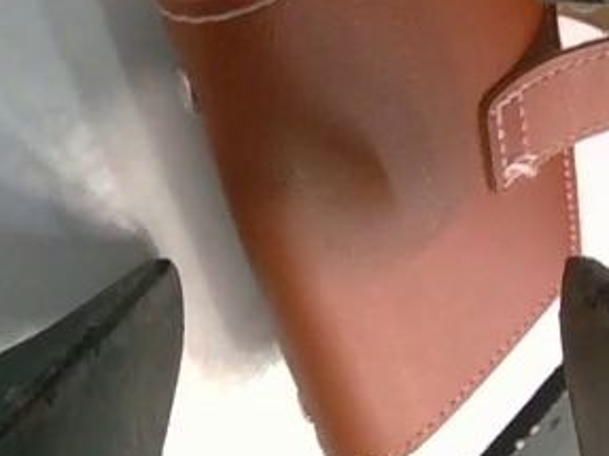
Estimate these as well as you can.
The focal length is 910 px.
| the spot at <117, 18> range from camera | 12 cm |
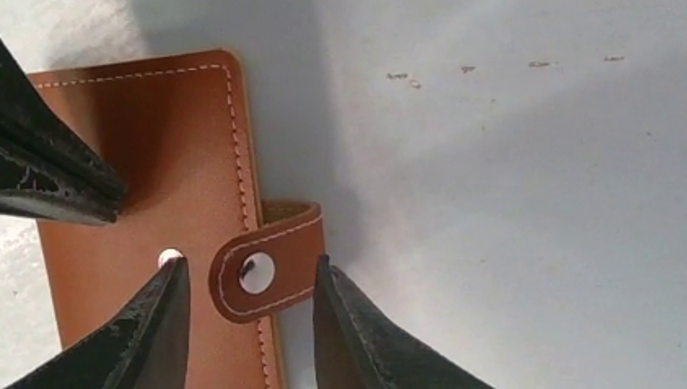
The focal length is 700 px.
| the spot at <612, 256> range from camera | 17 cm |
